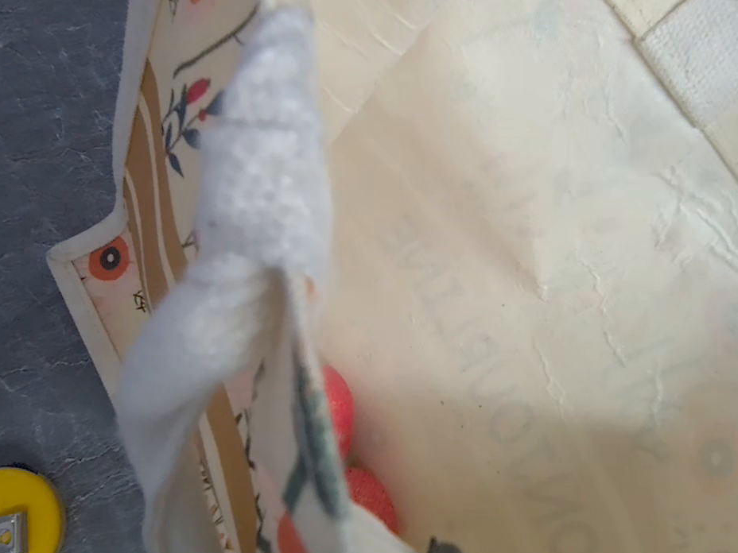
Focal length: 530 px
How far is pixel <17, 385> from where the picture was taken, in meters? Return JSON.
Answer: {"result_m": 0.305}
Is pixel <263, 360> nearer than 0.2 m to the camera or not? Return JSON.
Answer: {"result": true}
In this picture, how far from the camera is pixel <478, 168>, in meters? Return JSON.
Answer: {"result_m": 0.221}
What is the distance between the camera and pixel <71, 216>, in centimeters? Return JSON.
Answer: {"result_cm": 34.4}
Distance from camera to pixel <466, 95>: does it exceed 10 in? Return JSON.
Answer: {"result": false}
